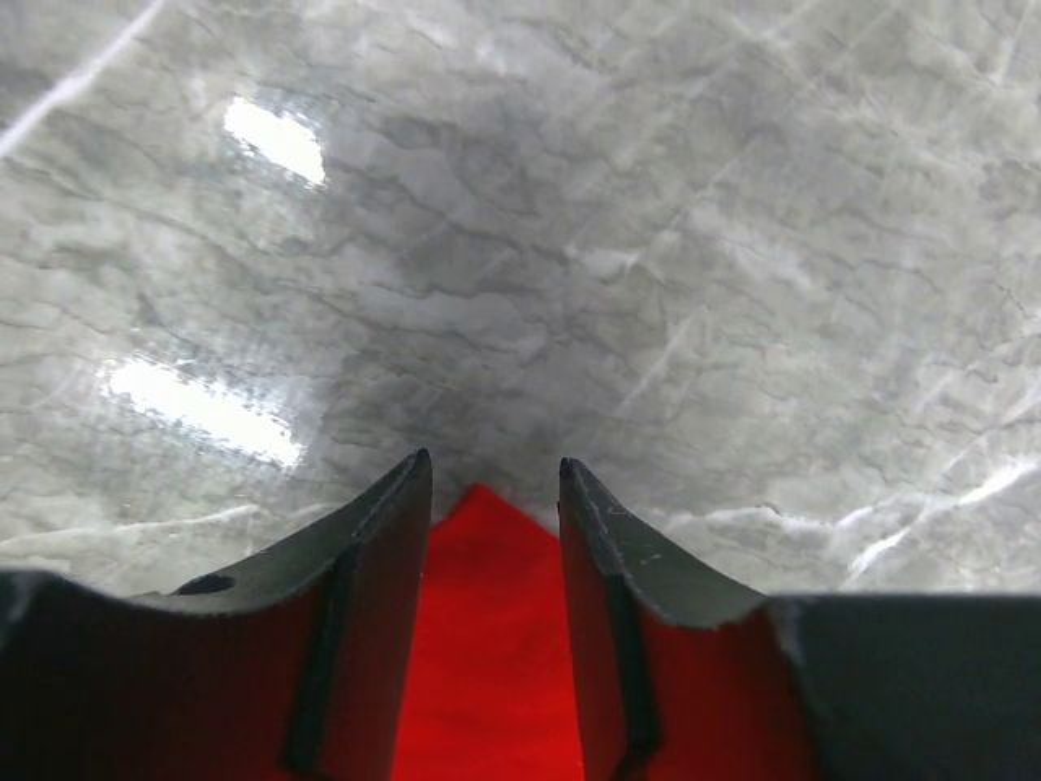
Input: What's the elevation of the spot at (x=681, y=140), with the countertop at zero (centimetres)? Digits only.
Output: 0.0
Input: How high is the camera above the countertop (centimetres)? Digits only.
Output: 14.1
